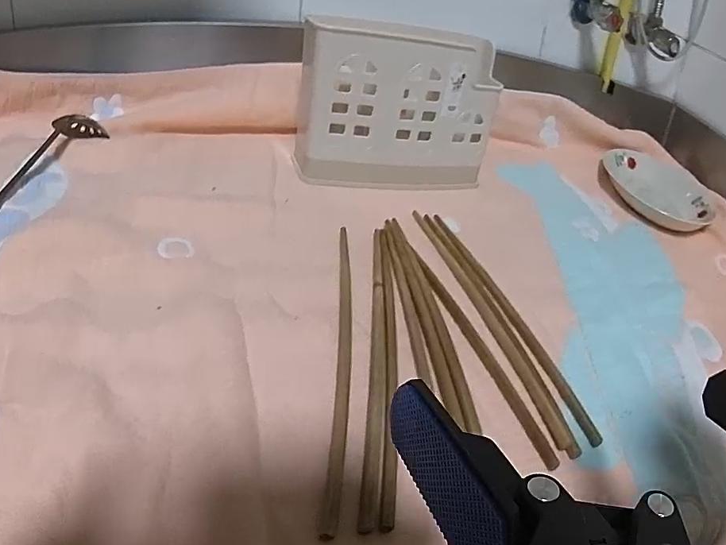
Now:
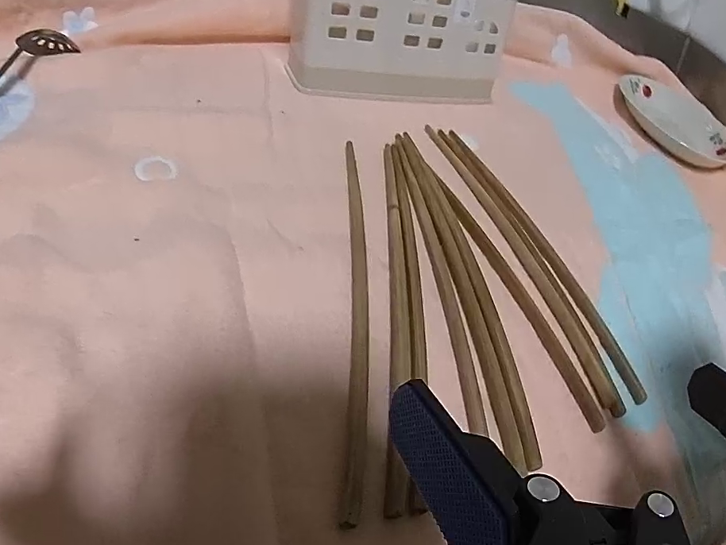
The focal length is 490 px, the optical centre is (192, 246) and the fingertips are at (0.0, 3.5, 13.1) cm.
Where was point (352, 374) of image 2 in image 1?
[334, 422]
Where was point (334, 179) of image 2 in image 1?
[327, 259]
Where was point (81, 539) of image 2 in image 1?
out of view
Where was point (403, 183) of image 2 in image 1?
[388, 263]
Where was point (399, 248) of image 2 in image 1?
[380, 319]
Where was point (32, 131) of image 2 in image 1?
[67, 209]
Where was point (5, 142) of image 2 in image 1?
[44, 218]
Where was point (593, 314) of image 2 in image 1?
[554, 371]
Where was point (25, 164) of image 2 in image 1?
[61, 238]
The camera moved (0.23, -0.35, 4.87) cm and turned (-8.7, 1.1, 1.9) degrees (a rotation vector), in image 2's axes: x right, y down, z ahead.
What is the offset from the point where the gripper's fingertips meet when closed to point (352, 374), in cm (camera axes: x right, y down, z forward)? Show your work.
In image 1: (334, 422)
Lens distortion: too large to triangulate
Estimated depth ~ 19.2 cm
Right of the camera ~ 6.7 cm
Down from the camera ~ 5.4 cm
From the fingertips = (right, down, depth) - fingertips = (6.7, 5.4, 19.2) - (0.0, 3.5, 13.1) = (6.7, 1.9, 6.1) cm
Between the fingers? no
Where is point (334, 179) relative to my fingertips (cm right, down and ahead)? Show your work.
In image 1: (327, 259)
Lens distortion: small
Without the rotation = (327, 259) rotated by (8.7, -1.1, -1.9) degrees = (317, 180)
Disparity in x = 317 - 334 = -17 px
Pixels from centre = 317 - 192 = 125 px
Depth = (focal length * move right - pixels from centre * move ahead) / disparity = (490 * 0.23 - 125 * 4.87) / (-17) = (112.7 - 608.75) / (-17) = -496.05 / (-17) = 29.2 cm
Right of the camera ~ 8.8 cm
Down from the camera ~ -4.2 cm
From the fingertips = (right, down, depth) - fingertips = (8.8, -4.2, 29.2) - (0.0, 3.5, 13.1) = (8.8, -7.7, 16.1) cm
Between the fingers? no
